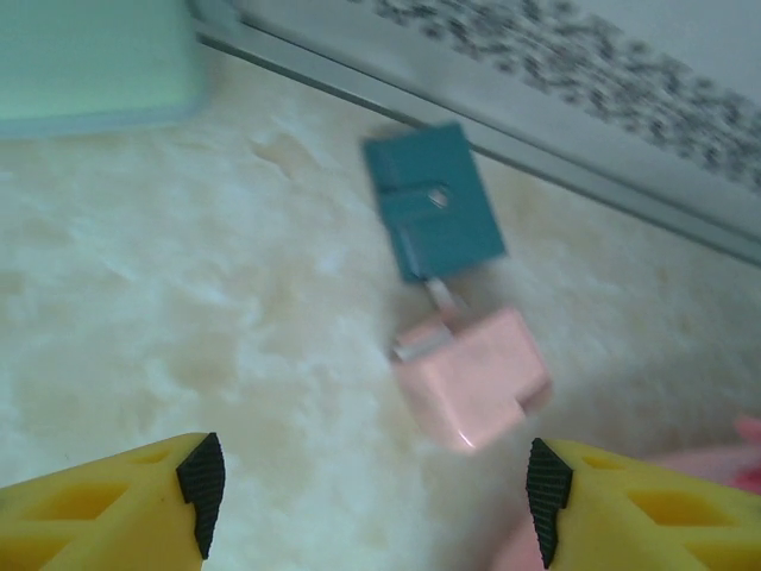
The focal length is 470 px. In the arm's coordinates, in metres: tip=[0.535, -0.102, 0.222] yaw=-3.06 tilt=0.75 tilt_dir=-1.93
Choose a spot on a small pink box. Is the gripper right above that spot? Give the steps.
Small pink box: pixel (471, 377)
Going straight down, the gripper lands at: (249, 413)
Error right in the picture ≈ 0.115 m
Error up in the picture ≈ 0.022 m
Picture right, in the arm's axes = (cos(yaw), sin(yaw)) = (cos(-3.06), sin(-3.06)) = (-0.997, -0.082)
Picture up, in the arm's axes = (-sin(yaw), cos(yaw)) = (0.082, -0.997)
Move = error right · picture right + error up · picture up = 0.115 · (-0.997, -0.082) + 0.022 · (0.082, -0.997) = (-0.113, -0.031) m
New position = tip + move = (0.535, -0.102) + (-0.113, -0.031) = (0.422, -0.133) m
Length of the move = √((-0.113)² + (-0.031)²) = 0.117 m
Lined up (within 0.02 m)? 0.117 ≥ 0.02, so no
